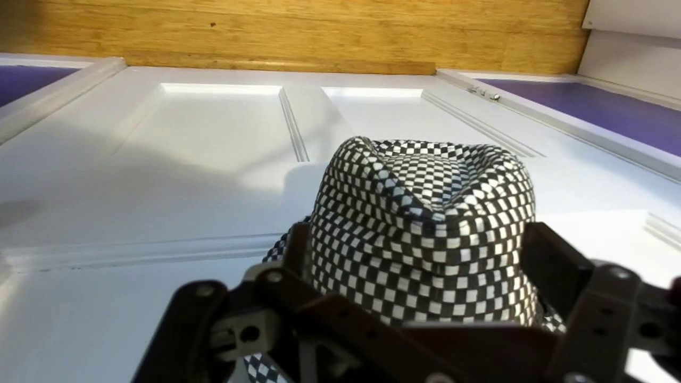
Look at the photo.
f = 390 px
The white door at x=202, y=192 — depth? 46.4 centimeters
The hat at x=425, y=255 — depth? 19.8 centimeters
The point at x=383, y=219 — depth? 21.4 centimeters
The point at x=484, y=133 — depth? 76.5 centimeters
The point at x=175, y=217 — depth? 40.4 centimeters
